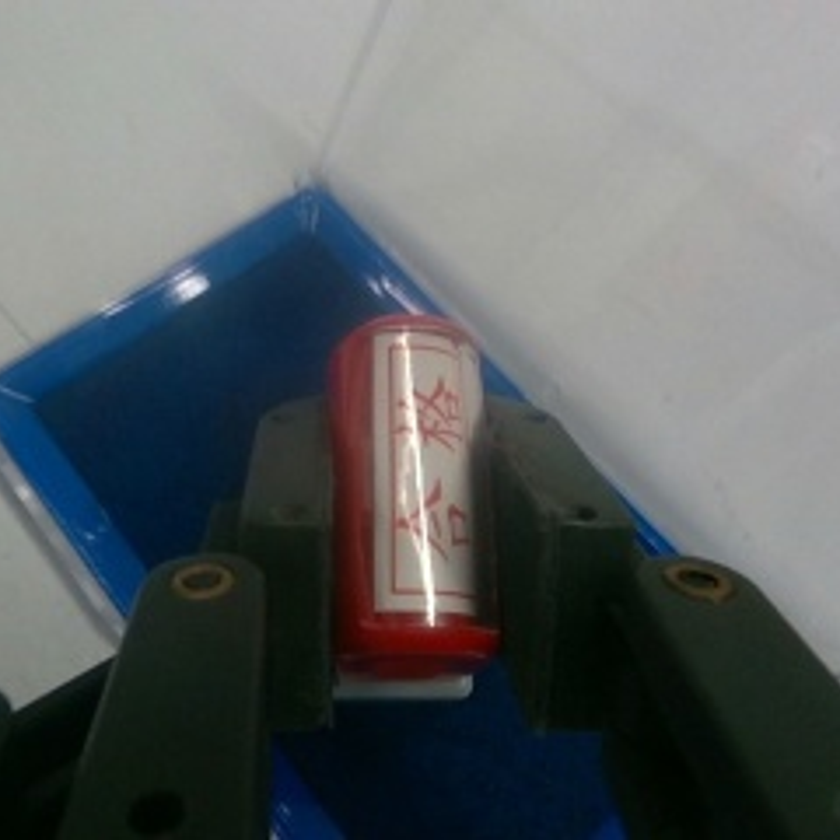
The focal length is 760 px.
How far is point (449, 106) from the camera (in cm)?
19.9
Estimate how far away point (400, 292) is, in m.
0.15
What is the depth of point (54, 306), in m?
0.17
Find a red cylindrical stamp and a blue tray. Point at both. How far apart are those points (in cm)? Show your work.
Red cylindrical stamp: at (414, 635), depth ~ 8.2 cm
Blue tray: at (117, 414), depth ~ 14.0 cm
Difference in the image plane ~ 5.4 cm
Depth difference = 14.0 - 8.2 = 5.8 cm
Distance = sqrt(difference in the image plane**2 + depth difference**2) = sqrt(5.4**2 + 5.8**2) = 7.9 cm
